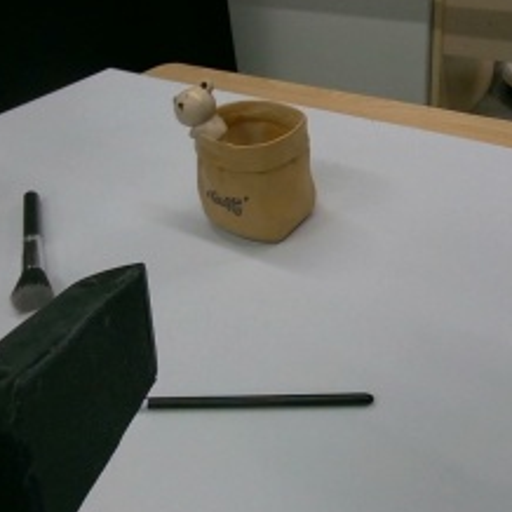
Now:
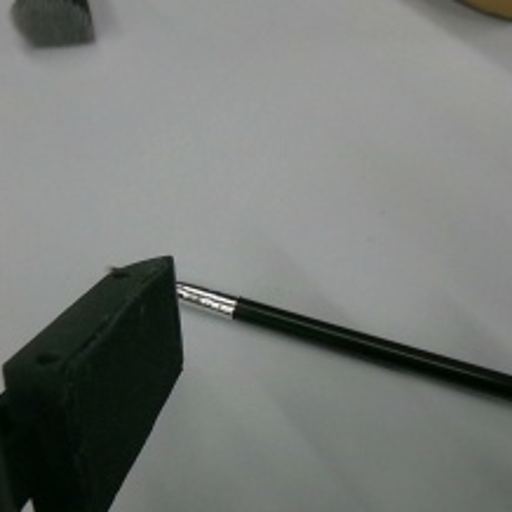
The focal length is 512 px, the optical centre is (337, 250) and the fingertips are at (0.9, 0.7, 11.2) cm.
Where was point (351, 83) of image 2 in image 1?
[198, 290]
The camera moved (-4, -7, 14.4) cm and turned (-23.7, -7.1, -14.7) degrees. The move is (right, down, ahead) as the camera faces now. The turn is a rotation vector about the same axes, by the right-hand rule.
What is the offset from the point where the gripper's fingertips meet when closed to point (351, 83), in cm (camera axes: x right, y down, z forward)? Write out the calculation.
Same point in image 1: (198, 290)
Lens distortion: small
Without the rotation = (198, 290) rotated by (23.7, 7.1, 14.7) degrees = (280, 44)
Disparity in x = 280 - 351 = -71 px
Pixels from centre = 280 - 337 = -57 px
Depth = (focal length * move right - pixels from centre * move ahead) / disparity = (512 * (-4) - (-57) * 14.4) / (-71) = (-2048 - (-820.8)) / (-71) = -1227.2 / (-71) = 17.3 cm
Right of the camera = (x - centre x) * depth / focal length = (351 - 337) * 17.3 / 512 = 0.5 cm
Down from the camera = (y - centre y) * depth / focal length = (83 - 250) * 17.3 / 512 = -5.6 cm
Offset = (right, down, depth) - fingertips = (0.5, -5.6, 17.3) - (0.9, 0.7, 11.2) = (-0.4, -6.3, 6.1) cm
Between the fingers? no
